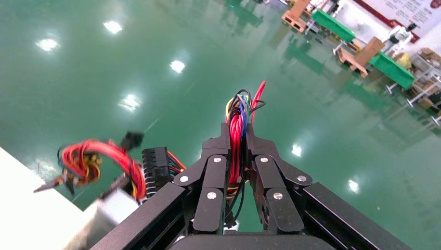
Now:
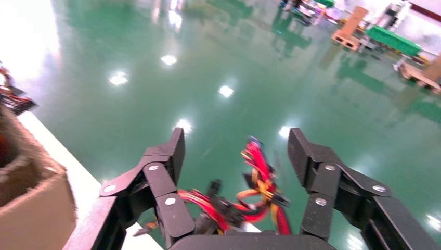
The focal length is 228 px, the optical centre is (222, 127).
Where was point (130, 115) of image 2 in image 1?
[65, 85]
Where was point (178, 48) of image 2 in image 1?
[124, 14]
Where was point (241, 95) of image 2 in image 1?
[192, 69]
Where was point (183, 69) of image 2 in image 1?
[129, 37]
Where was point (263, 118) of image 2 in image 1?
[213, 93]
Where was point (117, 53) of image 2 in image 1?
[45, 12]
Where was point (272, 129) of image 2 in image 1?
[221, 104]
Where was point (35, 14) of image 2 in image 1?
out of view
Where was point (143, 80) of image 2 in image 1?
[81, 47]
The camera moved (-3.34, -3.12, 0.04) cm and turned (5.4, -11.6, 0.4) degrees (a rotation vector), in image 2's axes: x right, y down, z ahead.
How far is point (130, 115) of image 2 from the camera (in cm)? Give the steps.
Match in image 1: (65, 85)
Lens distortion: small
Corrected for the turn = (65, 85) rotated by (-5.4, 11.6, -0.4) degrees = (127, 111)
Disparity in y = 111 - 115 = -4 px, too small to triangulate
Depth by eye: about 163.4 cm
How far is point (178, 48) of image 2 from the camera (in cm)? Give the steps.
Match in image 1: (124, 14)
Lens distortion: small
Corrected for the turn = (124, 14) rotated by (-5.4, 11.6, -0.4) degrees = (177, 46)
Disparity in y = 46 - 48 = -2 px, too small to triangulate
Depth by eye: about 247.7 cm
